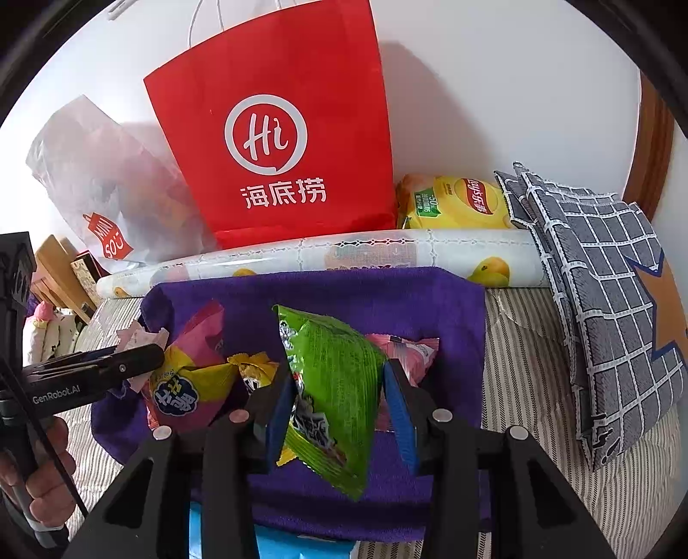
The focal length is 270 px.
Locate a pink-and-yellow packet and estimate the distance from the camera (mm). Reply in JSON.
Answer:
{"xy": [189, 387], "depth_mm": 164}

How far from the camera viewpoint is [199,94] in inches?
6.44

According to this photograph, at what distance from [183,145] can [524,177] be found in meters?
0.35

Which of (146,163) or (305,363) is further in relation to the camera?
(146,163)

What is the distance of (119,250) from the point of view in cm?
28.4

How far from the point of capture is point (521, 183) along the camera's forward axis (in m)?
0.20

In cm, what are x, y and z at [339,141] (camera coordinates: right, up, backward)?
(-0.1, 13.6, -20.0)

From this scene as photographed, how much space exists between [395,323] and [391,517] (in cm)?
15.7

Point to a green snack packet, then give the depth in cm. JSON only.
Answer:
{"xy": [335, 387], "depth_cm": 10.0}

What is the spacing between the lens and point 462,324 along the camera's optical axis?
192mm

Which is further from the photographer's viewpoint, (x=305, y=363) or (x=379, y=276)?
(x=379, y=276)

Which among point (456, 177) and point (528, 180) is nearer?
point (528, 180)

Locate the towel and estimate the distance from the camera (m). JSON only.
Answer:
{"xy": [344, 292], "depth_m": 0.243}

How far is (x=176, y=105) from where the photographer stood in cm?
16.9

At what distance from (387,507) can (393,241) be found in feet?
0.71

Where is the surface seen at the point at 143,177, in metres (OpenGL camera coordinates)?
(-0.251, 0.155, -0.241)

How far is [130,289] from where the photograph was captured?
30.1 centimetres

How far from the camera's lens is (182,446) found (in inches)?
2.46

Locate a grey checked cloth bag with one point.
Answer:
(601, 279)

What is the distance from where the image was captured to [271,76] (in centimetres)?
15.4

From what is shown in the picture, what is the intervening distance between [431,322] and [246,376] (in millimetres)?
147
